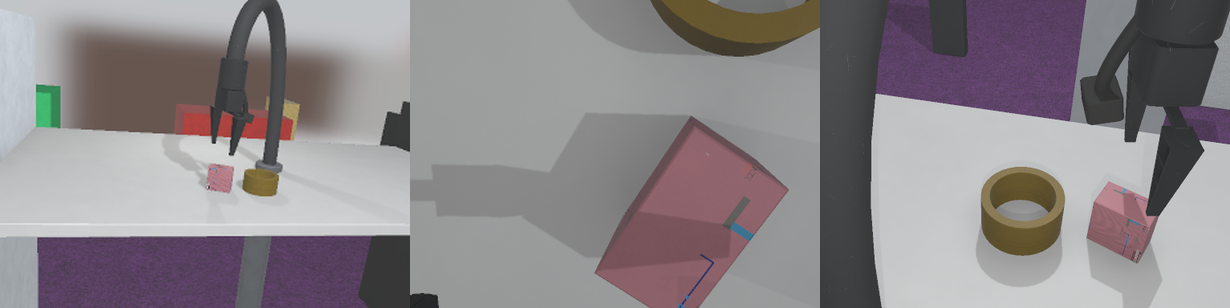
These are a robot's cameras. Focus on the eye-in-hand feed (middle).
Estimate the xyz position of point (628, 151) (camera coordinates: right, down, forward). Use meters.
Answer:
(0.008, -0.001, 0.191)

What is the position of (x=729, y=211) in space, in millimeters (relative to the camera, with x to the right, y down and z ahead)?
(40, 20, 123)

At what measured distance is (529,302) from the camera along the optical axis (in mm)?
216

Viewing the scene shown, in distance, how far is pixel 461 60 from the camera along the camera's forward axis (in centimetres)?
20.0

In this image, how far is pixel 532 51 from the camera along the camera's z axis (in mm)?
193

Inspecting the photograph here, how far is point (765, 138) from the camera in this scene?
17.7 cm

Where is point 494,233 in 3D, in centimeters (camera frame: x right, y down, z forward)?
(-6.4, 4.4, 21.3)

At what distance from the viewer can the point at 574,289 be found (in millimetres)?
210

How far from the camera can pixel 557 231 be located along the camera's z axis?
20.6 cm

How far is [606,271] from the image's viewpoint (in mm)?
135

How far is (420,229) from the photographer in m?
0.220

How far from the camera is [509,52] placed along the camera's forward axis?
0.195 meters
